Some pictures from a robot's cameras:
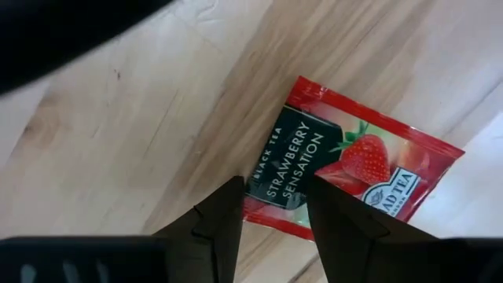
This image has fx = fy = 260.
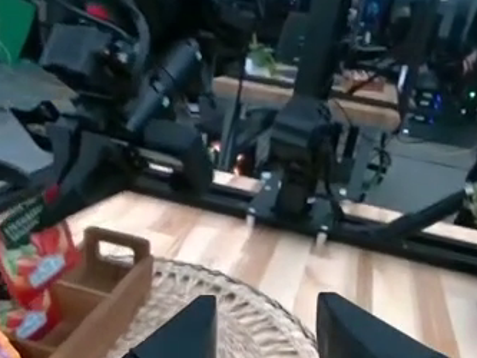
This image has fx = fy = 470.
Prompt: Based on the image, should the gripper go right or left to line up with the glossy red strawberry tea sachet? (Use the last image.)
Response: Left

